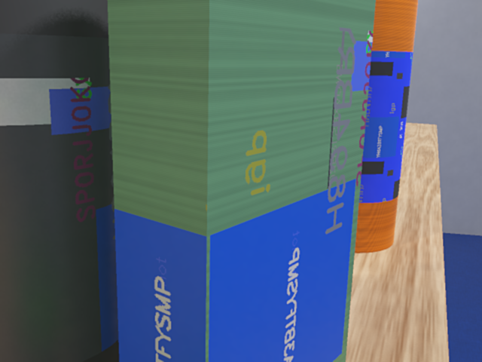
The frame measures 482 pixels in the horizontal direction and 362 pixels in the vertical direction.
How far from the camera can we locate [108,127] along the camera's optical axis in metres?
0.177

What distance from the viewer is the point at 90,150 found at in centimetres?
17.1

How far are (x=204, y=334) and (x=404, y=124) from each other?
296 mm

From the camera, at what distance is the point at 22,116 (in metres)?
0.155

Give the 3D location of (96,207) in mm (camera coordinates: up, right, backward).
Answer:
(-9, -49, -177)

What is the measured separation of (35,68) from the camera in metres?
0.154

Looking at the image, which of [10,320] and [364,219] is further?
[364,219]

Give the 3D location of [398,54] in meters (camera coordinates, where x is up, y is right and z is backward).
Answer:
(0.089, 0.112, -0.370)

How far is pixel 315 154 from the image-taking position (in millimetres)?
177

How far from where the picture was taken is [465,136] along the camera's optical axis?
311.0 centimetres

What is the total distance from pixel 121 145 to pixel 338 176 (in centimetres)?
8.3

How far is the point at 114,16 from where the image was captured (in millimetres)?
144

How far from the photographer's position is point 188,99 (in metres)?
0.133

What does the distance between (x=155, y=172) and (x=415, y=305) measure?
0.231 metres

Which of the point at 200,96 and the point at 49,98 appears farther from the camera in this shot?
the point at 49,98

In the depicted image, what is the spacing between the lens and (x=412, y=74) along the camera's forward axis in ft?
10.100

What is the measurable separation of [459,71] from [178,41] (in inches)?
127.12

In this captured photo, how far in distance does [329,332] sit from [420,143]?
766 millimetres

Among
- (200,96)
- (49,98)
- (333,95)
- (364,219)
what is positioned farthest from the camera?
(364,219)

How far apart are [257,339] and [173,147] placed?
7.0 cm

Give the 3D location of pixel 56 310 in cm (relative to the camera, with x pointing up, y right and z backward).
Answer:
(-4.3, -6.1, -17.3)

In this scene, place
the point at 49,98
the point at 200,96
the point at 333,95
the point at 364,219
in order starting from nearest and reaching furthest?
the point at 200,96, the point at 49,98, the point at 333,95, the point at 364,219

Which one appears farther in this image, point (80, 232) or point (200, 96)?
point (80, 232)
